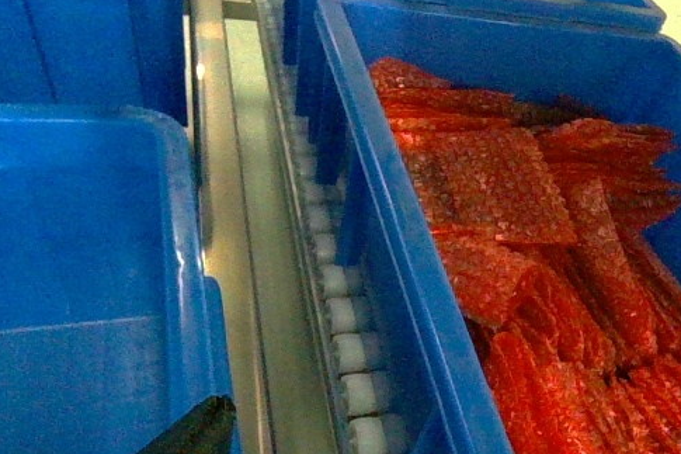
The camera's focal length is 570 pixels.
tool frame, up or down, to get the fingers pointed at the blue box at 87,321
Down.
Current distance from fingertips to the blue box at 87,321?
33.3 cm.
